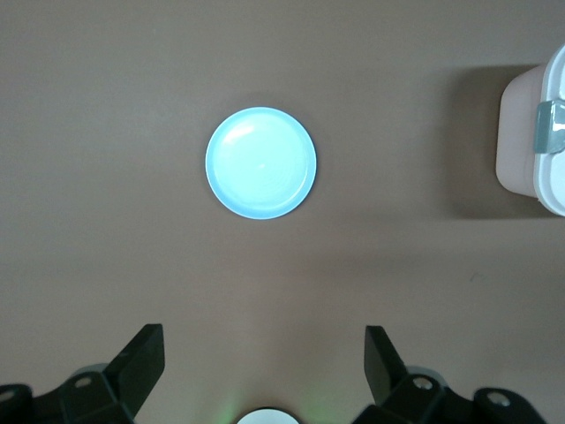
The blue plate near (259, 154) measures 0.184 metres across.
